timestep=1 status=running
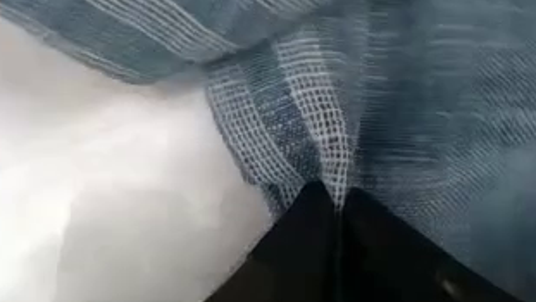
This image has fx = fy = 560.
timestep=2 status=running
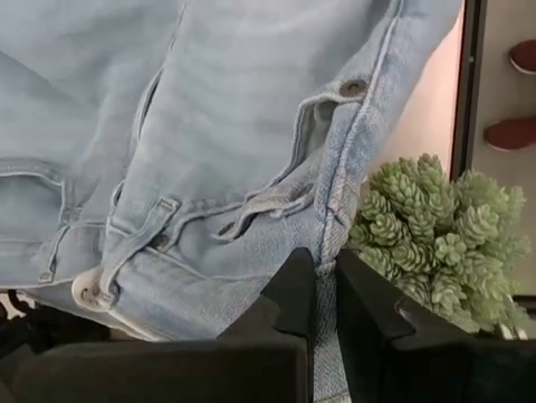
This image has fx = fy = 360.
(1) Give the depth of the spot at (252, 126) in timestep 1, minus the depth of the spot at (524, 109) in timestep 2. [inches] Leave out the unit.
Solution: -41.2
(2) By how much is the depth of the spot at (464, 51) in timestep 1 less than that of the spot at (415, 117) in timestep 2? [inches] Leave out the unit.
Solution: 8.8
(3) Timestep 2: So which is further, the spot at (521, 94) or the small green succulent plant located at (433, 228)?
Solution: spot at (521, 94)
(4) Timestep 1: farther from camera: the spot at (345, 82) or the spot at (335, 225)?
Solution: spot at (345, 82)
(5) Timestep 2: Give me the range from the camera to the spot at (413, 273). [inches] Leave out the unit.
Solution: 9.3
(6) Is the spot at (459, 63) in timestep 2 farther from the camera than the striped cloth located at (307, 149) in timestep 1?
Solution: yes
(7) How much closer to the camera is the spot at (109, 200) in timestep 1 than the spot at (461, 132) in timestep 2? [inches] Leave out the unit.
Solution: 8.8
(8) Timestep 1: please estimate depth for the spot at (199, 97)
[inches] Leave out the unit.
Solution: 4.5
